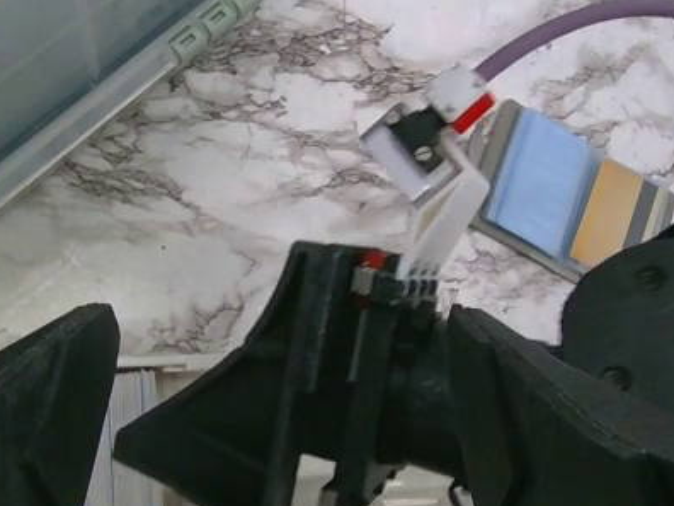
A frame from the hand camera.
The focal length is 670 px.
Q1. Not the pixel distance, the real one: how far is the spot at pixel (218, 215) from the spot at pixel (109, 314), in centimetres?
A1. 27.5 centimetres.

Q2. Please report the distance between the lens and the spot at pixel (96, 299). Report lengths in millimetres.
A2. 383 millimetres.

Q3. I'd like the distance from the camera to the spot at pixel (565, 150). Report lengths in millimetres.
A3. 497 millimetres.

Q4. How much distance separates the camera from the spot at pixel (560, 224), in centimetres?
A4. 48.2 centimetres.

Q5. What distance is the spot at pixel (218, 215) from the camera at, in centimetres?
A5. 41.4 centimetres.

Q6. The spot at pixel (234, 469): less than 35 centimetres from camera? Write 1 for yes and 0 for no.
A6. 1

